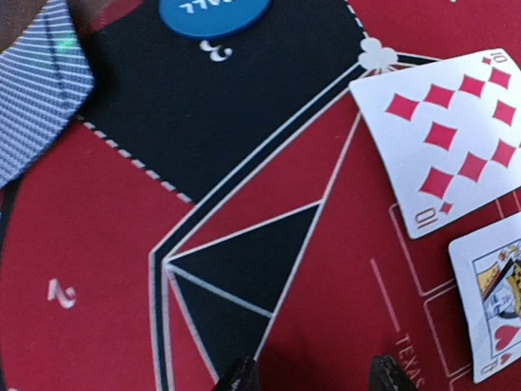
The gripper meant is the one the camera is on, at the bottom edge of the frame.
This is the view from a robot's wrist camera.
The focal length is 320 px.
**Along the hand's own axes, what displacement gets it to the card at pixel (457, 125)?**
Move 5.5 cm to the right, 6.8 cm up and 5.2 cm forward.

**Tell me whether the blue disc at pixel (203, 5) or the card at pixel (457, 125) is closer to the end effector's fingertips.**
It's the card.

